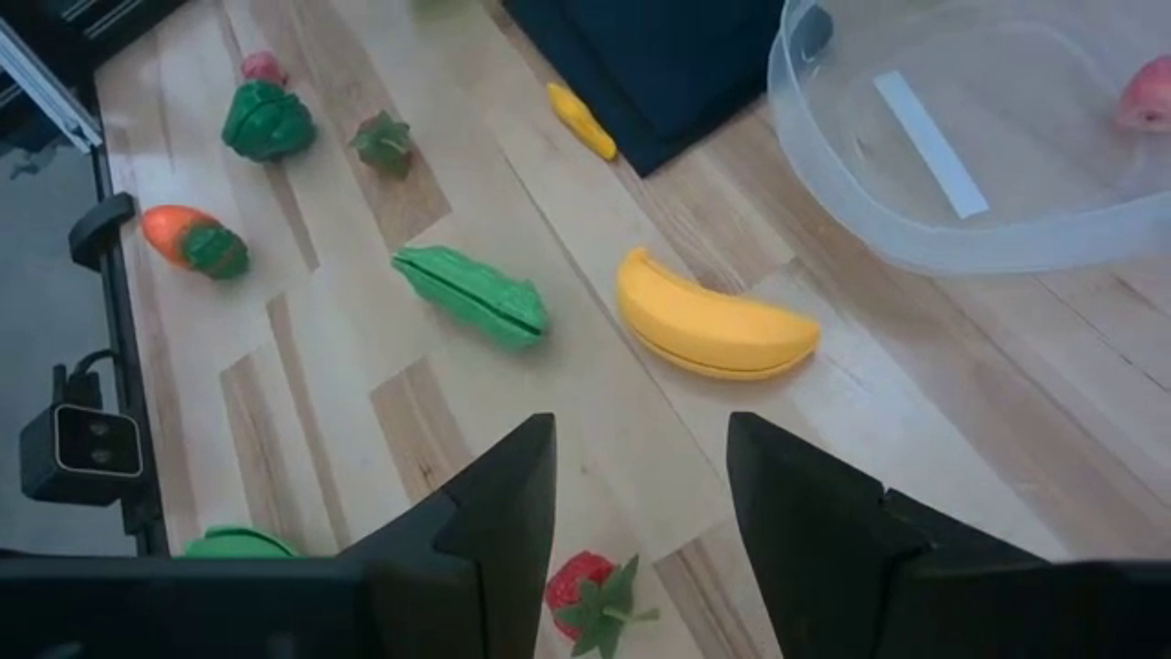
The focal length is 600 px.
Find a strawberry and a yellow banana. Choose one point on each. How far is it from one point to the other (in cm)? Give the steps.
Strawberry: pixel (591, 586), depth ≈ 22.8 cm
Yellow banana: pixel (721, 335), depth ≈ 24.5 cm
Difference in the image plane ≈ 11.0 cm
Depth difference = 24.5 − 22.8 = 1.7 cm
Distance = √(difference in the image plane² + depth difference²) = √(11.0² + 1.7²) = 11.1 cm
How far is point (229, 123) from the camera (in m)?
0.392
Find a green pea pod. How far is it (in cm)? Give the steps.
Position in the image: (494, 301)
Edges: (455, 317), (486, 265)
Span in the image = √((486 − 455)² + (317 − 265)²) = 61 px
True span ≈ 3.0 cm
Distance = focal length × true span / span in the image = 600 × 3.0 / 61 = 29.5 cm
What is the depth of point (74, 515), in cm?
33.7
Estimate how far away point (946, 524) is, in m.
0.065
